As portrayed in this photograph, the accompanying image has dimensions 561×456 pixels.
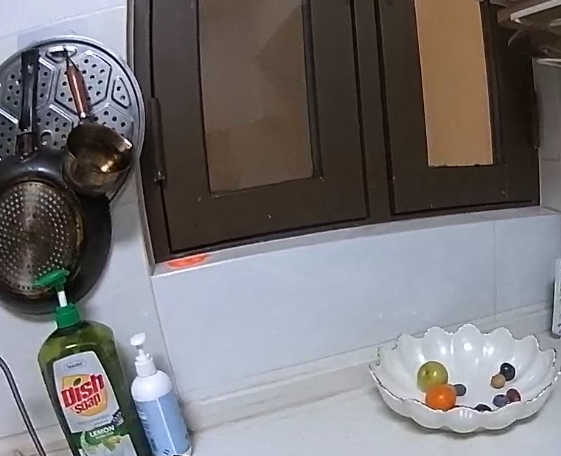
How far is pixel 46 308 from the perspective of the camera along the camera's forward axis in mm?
579

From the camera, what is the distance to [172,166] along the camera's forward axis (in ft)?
2.307

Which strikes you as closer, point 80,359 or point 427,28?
point 80,359

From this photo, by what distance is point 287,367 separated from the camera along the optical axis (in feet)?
2.295

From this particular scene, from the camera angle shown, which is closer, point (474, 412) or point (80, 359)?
point (474, 412)

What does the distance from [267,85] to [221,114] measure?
0.088 m

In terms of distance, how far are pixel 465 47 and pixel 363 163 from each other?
33.3cm

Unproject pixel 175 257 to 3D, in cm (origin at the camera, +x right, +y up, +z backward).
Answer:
(-16.9, -4.1, -71.4)

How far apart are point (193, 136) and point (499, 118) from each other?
575 millimetres

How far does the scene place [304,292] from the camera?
694mm

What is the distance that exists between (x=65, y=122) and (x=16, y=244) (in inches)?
6.82

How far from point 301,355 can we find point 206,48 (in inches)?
20.70

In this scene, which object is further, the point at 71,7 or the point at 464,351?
the point at 464,351

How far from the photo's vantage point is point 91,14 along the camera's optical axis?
0.587 metres

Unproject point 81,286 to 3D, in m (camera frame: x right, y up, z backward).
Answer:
(-0.286, -0.066, -0.600)

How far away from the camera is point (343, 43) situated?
736 millimetres

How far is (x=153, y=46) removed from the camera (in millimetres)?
676

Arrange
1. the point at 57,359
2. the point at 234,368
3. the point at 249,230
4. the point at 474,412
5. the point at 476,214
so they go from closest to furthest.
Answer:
the point at 474,412, the point at 57,359, the point at 234,368, the point at 249,230, the point at 476,214

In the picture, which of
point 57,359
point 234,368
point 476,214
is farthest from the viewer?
point 476,214

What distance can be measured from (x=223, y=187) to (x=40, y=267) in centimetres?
31.4

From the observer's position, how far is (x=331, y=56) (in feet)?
2.413

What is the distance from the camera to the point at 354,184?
2.517 ft

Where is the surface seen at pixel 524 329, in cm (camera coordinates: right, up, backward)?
(48.6, -19.3, -79.6)
